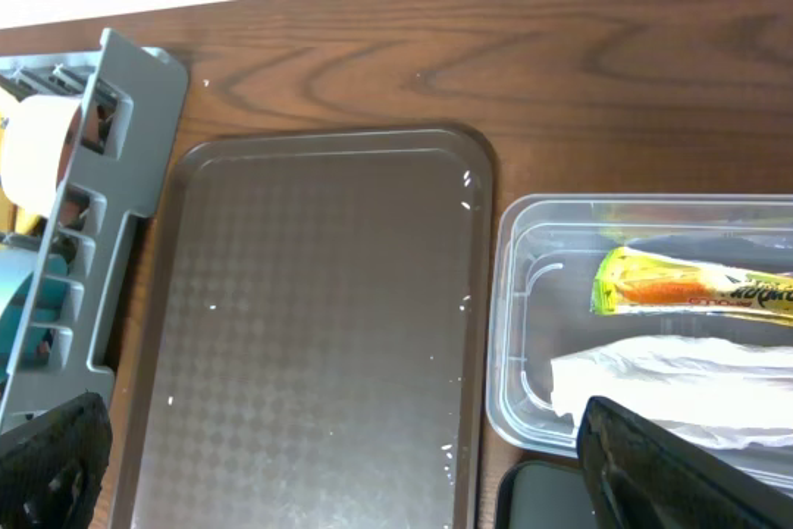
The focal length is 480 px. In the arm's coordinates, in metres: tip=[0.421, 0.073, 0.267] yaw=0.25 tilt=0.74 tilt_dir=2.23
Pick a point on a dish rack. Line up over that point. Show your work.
Dish rack: at (128, 80)
Where the gripper would land: (466, 396)
Gap right in the picture ≈ -0.272 m
Gap up in the picture ≈ 0.268 m
Picture right, in the arm's axes = (cos(yaw), sin(yaw)) = (cos(0.25), sin(0.25)) = (0.969, 0.247)
Picture up, in the arm's axes = (-sin(yaw), cos(yaw)) = (-0.247, 0.969)
Move = gap right × picture right + gap up × picture up = -0.272 × (0.969, 0.247) + 0.268 × (-0.247, 0.969) = (-0.330, 0.193) m
New position = tip + move = (0.421, 0.073) + (-0.330, 0.193) = (0.091, 0.266) m
Distance to move = √((-0.330)² + 0.193²) = 0.382 m
Lined up before the move (within 0.02 m)? 0.382 ≥ 0.02, so no
